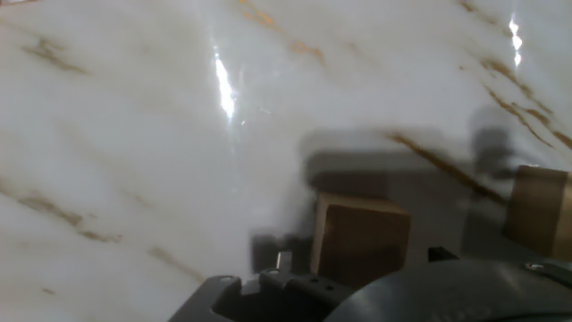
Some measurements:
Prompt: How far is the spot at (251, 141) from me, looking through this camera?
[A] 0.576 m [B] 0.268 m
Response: [B] 0.268 m

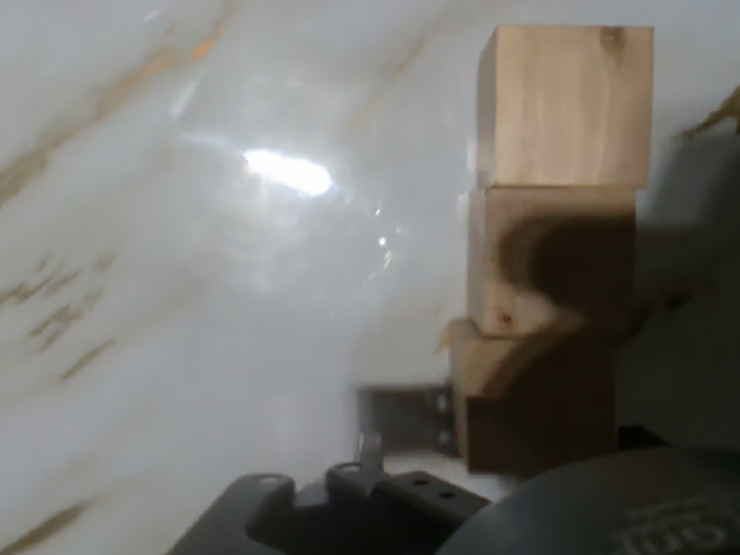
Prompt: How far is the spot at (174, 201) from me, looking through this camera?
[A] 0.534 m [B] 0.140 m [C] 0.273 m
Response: [C] 0.273 m

